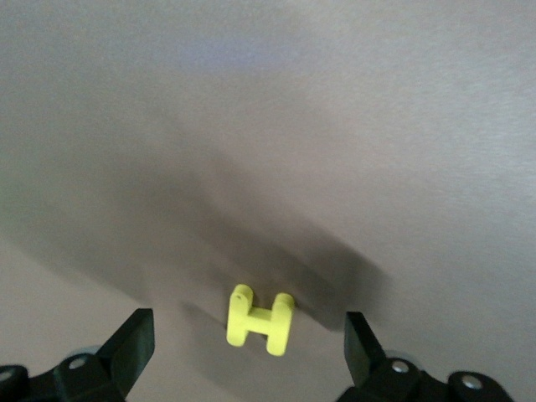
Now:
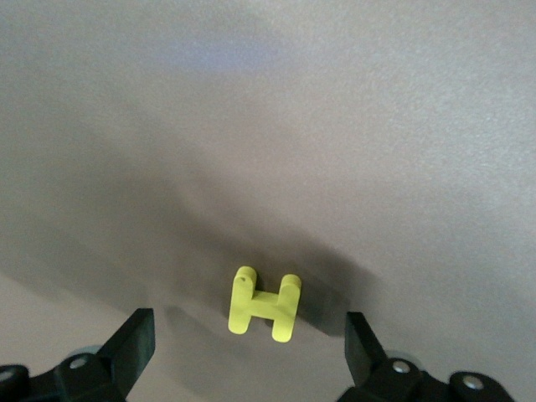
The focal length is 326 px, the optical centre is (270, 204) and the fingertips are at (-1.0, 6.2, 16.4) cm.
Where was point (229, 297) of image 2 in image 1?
[228, 312]
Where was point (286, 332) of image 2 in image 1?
[279, 346]
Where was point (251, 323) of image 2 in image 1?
[248, 337]
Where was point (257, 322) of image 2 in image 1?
[253, 336]
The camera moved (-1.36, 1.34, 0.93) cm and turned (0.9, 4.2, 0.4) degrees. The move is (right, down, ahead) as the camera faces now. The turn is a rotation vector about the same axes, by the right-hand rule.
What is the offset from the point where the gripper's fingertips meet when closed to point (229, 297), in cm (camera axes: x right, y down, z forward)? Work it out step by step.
Match in image 1: (228, 312)
Lens distortion: small
Without the rotation = (228, 312) rotated by (-0.9, -4.2, -0.4) degrees = (204, 319)
Disparity in x = 204 - 229 = -25 px
Pixels from centre = 204 - 270 = -66 px
Depth = (focal length * move right - pixels from centre * move ahead) / disparity = (326 * (-1.36) - (-66) * 0.93) / (-25) = (-443.36 - (-61.38)) / (-25) = -381.98 / (-25) = 15.3 cm
Right of the camera = (x - centre x) * depth / focal length = (229 - 270) * 15.3 / 326 = -1.9 cm
Down from the camera = (y - centre y) * depth / focal length = (297 - 204) * 15.3 / 326 = 4.4 cm
Offset = (right, down, depth) - fingertips = (-1.9, 4.4, 15.3) - (-1.0, 6.2, 16.4) = (-0.9, -1.8, -1.1) cm
Would the fingertips close on that exact spot? no
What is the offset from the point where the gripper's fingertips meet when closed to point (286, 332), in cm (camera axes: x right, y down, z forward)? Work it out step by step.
Match in image 1: (279, 346)
Lens distortion: small
Without the rotation = (279, 346) rotated by (-0.9, -4.2, -0.4) degrees = (256, 352)
Disparity in x = 256 - 286 = -30 px
Pixels from centre = 256 - 270 = -14 px
Depth = (focal length * move right - pixels from centre * move ahead) / disparity = (326 * (-1.36) - (-14) * 0.93) / (-30) = (-443.36 - (-13.02)) / (-30) = -430.34 / (-30) = 14.3 cm
Right of the camera = (x - centre x) * depth / focal length = (286 - 270) * 14.3 / 326 = 0.7 cm
Down from the camera = (y - centre y) * depth / focal length = (332 - 204) * 14.3 / 326 = 5.6 cm
Offset = (right, down, depth) - fingertips = (0.7, 5.6, 14.3) - (-1.0, 6.2, 16.4) = (1.7, -0.6, -2.1) cm
Would the fingertips close on that exact spot? yes
